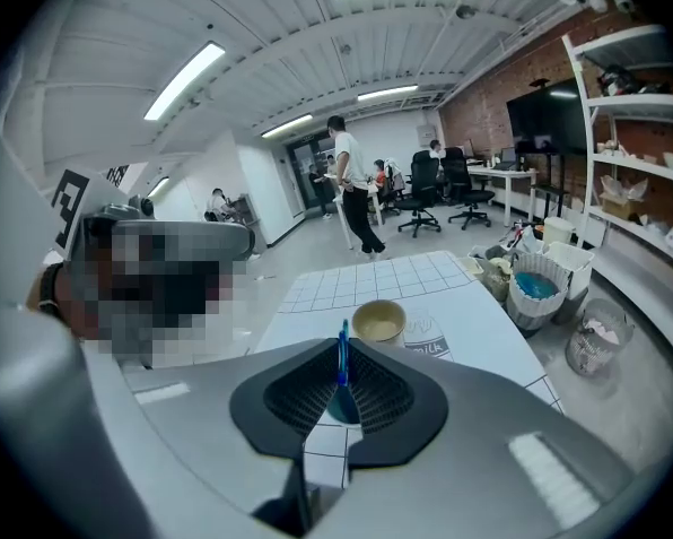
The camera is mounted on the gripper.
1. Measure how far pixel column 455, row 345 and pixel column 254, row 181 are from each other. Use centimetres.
416.5 cm.
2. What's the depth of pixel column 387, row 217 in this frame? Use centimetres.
312.9 cm.
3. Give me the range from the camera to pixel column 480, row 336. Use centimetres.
27.5 cm.
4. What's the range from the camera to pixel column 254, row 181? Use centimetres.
327.4 cm.
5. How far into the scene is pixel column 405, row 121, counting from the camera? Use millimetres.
3480 mm.
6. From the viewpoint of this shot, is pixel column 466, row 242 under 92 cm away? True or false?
False.
